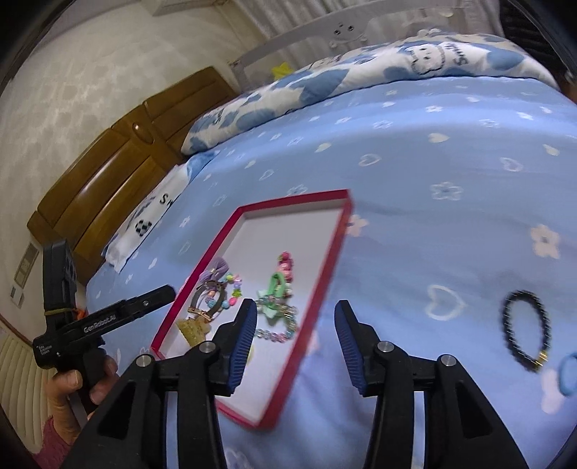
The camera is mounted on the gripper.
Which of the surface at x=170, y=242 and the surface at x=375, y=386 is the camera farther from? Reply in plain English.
Looks like the surface at x=170, y=242.

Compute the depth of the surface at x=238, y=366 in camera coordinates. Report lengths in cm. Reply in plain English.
Somewhere near 7.7 cm.

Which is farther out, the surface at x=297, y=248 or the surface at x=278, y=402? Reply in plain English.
I think the surface at x=297, y=248.

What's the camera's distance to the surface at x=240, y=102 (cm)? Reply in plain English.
The camera is 101.4 cm from the surface at x=240, y=102.

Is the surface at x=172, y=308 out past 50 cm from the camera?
no

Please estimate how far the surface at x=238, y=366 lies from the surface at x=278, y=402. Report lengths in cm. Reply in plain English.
About 10.7 cm apart.

